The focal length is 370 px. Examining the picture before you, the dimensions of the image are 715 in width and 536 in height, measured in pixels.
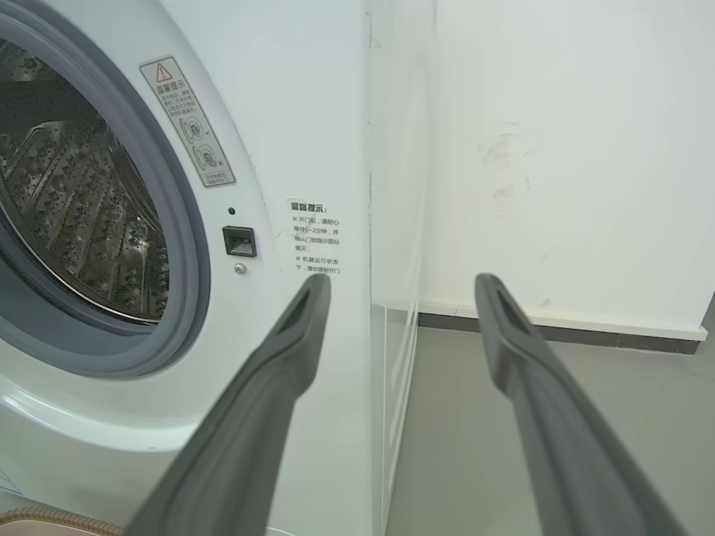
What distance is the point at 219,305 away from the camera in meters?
0.309

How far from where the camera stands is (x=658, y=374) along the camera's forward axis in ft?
2.504

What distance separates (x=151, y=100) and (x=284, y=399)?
24.0 centimetres

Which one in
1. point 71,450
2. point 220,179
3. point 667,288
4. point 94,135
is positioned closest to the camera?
point 220,179

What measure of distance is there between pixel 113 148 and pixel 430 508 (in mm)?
823

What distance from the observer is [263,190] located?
228 millimetres

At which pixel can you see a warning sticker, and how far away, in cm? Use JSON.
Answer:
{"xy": [188, 122], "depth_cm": 24.2}

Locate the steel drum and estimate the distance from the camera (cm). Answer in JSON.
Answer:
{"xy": [71, 193], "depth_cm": 63.4}

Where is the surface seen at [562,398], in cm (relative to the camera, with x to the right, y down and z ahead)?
(3.9, 2.5, 6.6)

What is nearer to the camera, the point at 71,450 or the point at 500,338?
the point at 500,338

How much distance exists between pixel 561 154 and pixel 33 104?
879 millimetres

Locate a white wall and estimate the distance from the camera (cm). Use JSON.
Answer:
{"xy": [593, 149], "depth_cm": 69.0}

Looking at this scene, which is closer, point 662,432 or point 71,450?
point 71,450

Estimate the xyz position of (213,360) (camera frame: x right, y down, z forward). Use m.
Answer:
(-0.128, 0.083, 0.342)

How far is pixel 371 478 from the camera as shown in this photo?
13.36 inches

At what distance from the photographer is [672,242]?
0.717m

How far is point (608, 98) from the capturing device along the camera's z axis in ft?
2.123

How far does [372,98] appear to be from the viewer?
0.639 ft

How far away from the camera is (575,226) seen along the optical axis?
2.494ft

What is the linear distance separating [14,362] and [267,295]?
13.75 inches
